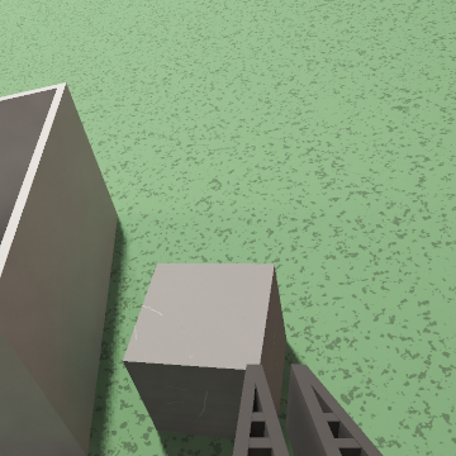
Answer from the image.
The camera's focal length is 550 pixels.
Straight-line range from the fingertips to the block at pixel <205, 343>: 4.2 cm.
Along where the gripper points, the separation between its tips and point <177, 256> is 13.2 cm.
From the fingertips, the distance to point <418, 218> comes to 14.6 cm.
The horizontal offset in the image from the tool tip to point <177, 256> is 1.9 cm to the left.
